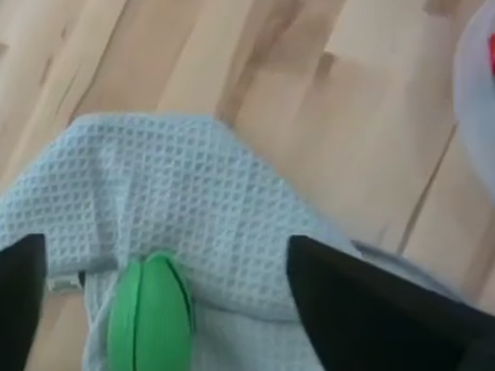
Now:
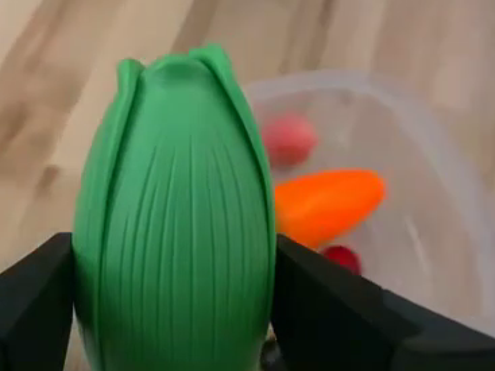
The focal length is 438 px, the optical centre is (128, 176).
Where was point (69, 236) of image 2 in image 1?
on the gripper
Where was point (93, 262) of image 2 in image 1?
moved
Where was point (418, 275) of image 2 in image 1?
out of view
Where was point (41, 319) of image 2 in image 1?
on the gripper
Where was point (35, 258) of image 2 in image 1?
on the gripper
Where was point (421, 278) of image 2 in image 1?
out of view
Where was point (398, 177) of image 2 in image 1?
out of view
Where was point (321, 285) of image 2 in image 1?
on the gripper
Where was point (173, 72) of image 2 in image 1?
moved
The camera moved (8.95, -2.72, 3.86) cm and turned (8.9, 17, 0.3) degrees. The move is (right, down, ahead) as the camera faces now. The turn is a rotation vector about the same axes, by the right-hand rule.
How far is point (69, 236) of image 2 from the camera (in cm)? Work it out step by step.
In image 1: it moves with the camera, so can't triangulate
Estimated depth: about 10.2 cm
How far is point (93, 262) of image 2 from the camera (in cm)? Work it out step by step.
In image 1: it moved, so can't triangulate
Estimated depth: about 9.1 cm
